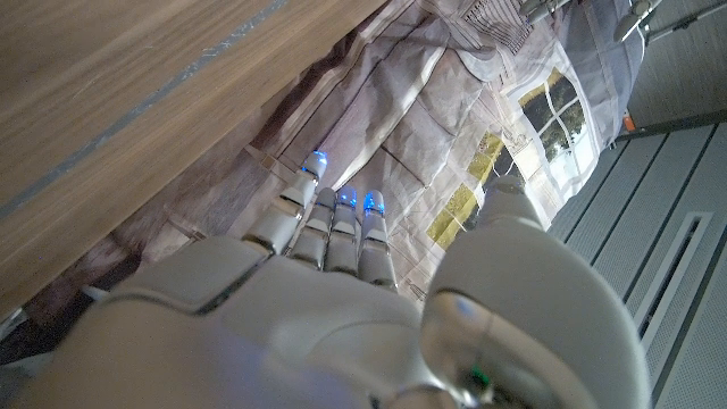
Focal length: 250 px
The straight-line distance between the surface at 423,207 and the surface at 304,94 is 353 millimeters.
The distance from the camera to the surface at 95,59 is 183 millimeters.
The camera is separated from the surface at 339,56 by 587 millimeters.
The segment joining the surface at 554,161 and the surface at 235,96 has a length of 946 millimeters.
Looking at the surface at 554,161 and the surface at 235,96, what sits nearer the lens is the surface at 235,96.
In camera coordinates, the surface at 304,94 has a depth of 540 millimeters.
The distance between the camera and the surface at 552,19 comes out to 780 millimeters.
